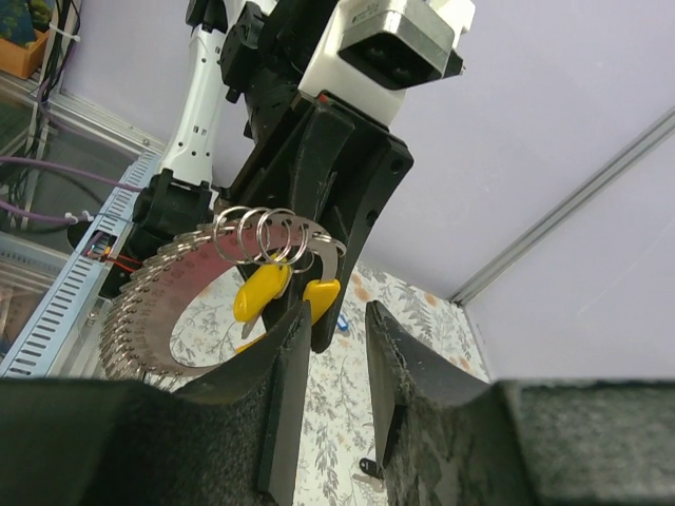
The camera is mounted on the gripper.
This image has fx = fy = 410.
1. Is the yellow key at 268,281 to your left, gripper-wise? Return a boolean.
true
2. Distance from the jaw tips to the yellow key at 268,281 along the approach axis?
0.040 meters.
